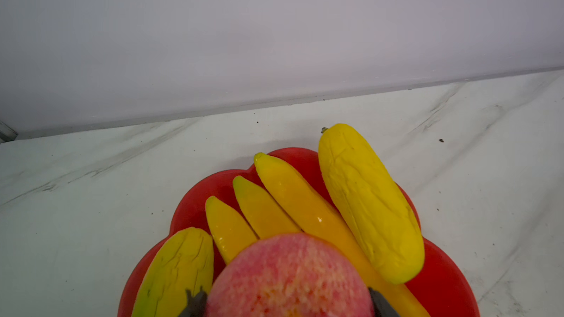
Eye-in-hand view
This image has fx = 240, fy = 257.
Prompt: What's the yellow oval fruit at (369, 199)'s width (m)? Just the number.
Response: 0.045

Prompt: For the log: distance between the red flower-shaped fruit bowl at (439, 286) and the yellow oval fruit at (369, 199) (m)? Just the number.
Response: 0.082

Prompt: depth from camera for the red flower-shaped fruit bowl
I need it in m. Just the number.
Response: 0.176

